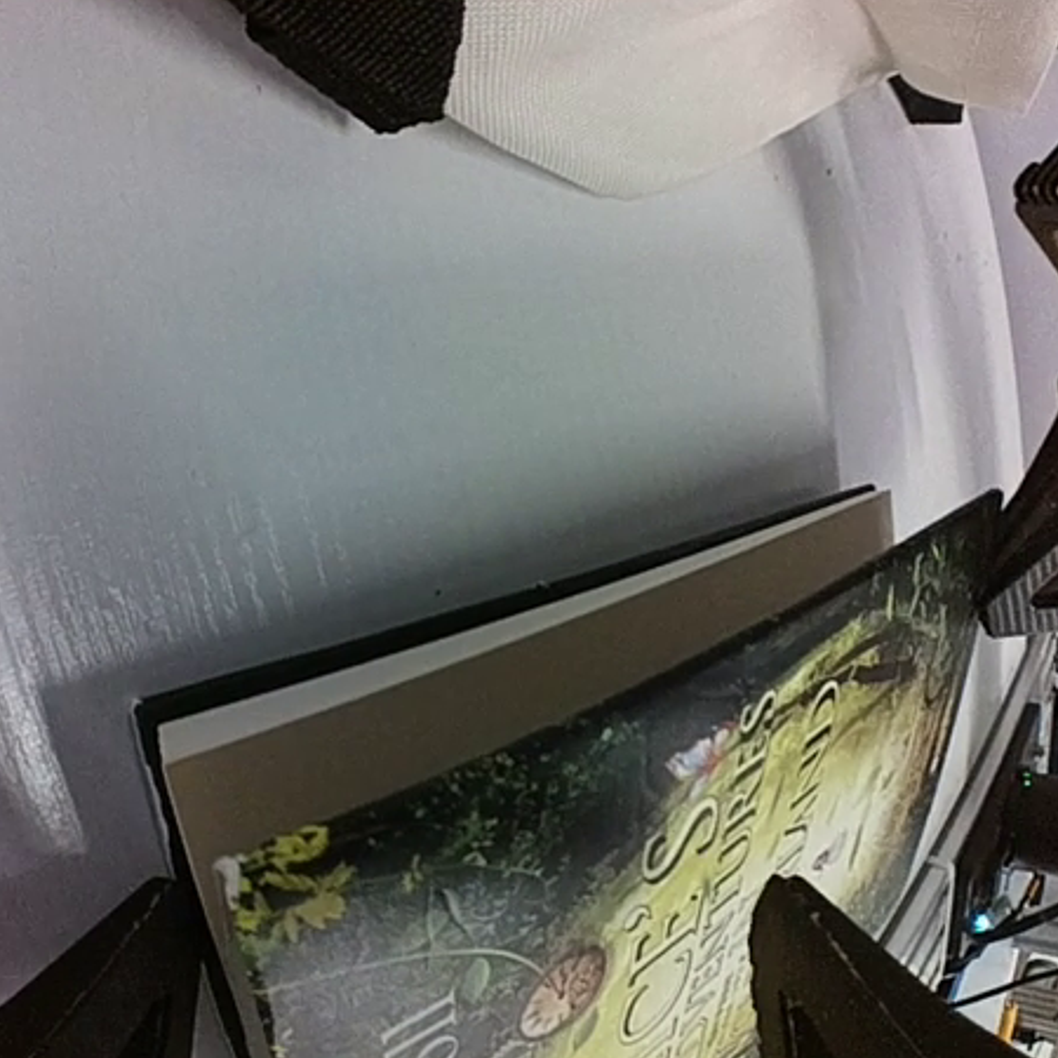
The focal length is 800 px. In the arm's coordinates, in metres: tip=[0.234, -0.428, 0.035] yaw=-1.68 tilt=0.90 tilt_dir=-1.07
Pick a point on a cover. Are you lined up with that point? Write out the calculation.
Cover: pixel (485, 1009)
Where the gripper would land if lowered vertically: (487, 919)
Error right in the image ≈ -0.008 m
Error up in the image ≈ -0.008 m
Image right, in the arm's axes = (cos(yaw), sin(yaw)) = (cos(-1.68), sin(-1.68)) = (-0.109, -0.994)
Image up, in the arm's axes = (-sin(yaw), cos(yaw)) = (0.994, -0.109)
Move = error right · image right + error up · image up = -0.008 · (-0.109, -0.994) + (-0.008) · (0.994, -0.109) = (-0.007, 0.009) m
Target = tip + move = (0.234, -0.428) + (-0.007, 0.009) = (0.227, -0.419) m
Length of the move = √((-0.007)² + 0.009²) = 0.011 m
Lined up (within 0.02 m)? 0.011 < 0.02, so yes
